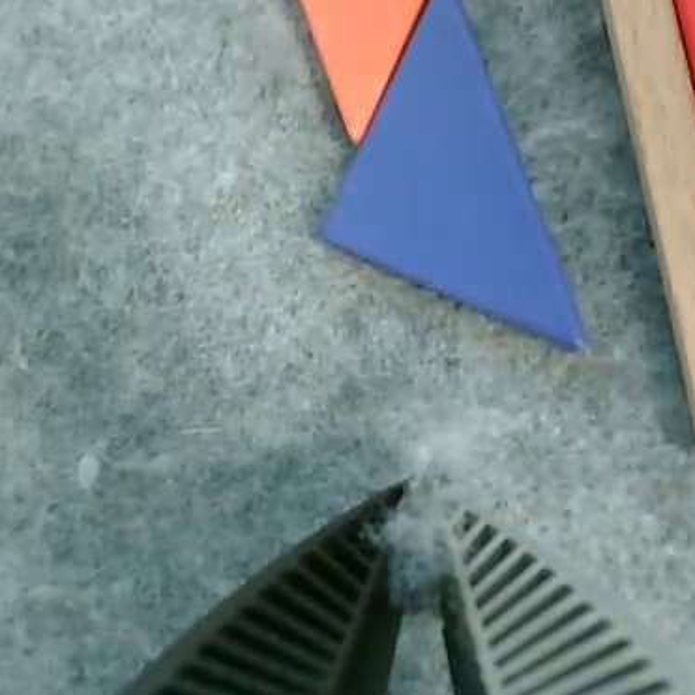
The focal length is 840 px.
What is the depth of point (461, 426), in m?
0.141
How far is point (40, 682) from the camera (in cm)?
15.2
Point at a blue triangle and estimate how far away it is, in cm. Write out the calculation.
Pixel: (437, 207)
Endpoints: (322, 234), (519, 160)
Apparent span = √((519 − 322)² + (234 − 160)²) = 210 px
True span ≈ 3.3 cm
Depth = focal length × true span ÷ apparent span = 840 × 3.3 ÷ 210 = 13.2 cm
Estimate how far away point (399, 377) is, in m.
0.145
